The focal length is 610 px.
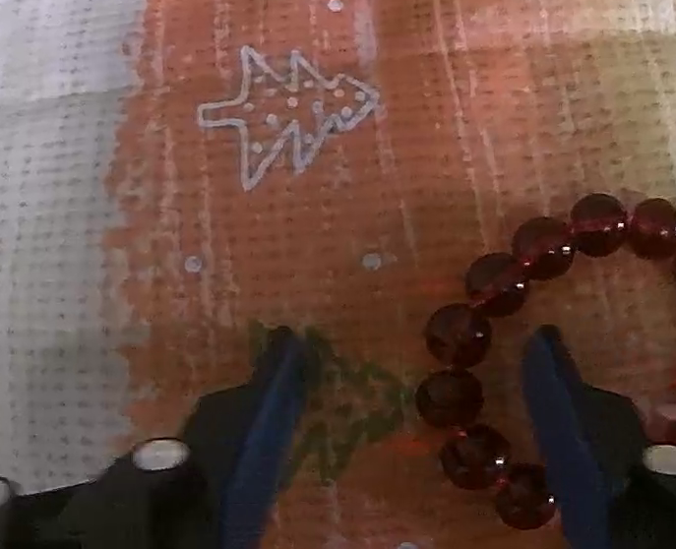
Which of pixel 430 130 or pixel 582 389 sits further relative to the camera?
pixel 430 130

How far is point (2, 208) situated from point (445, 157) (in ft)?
0.361

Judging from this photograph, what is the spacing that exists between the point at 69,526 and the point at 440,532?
7.2cm

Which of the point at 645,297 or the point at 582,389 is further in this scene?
the point at 645,297

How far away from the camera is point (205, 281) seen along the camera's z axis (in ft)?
0.420

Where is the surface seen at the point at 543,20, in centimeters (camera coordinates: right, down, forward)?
(5.0, -6.3, 13.4)

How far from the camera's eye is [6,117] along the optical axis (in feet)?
0.467

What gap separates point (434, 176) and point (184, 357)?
0.218 ft

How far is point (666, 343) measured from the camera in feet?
0.377

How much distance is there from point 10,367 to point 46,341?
0.040ft

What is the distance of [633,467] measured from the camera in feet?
0.236

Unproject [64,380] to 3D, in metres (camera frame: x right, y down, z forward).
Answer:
(-0.061, 0.025, 0.125)

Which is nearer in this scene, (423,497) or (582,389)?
(582,389)

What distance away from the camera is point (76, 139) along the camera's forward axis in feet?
0.456

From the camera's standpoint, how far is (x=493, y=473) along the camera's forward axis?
111 millimetres

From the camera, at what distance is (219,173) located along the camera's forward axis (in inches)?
5.26

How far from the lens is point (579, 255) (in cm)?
12.2

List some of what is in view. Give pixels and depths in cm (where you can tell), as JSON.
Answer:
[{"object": "red bead bracelet", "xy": [599, 335]}, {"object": "patterned cloth", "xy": [30, 159], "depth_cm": 13.9}]
